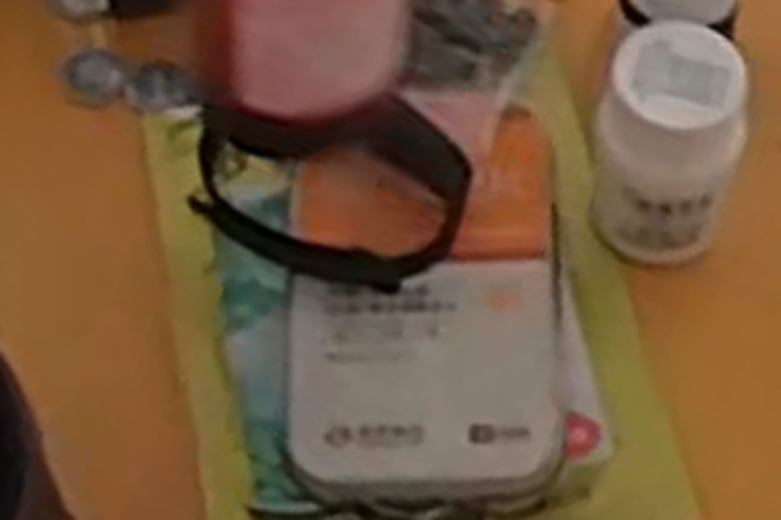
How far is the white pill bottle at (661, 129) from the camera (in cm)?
48.2
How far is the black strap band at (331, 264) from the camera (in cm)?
47.4
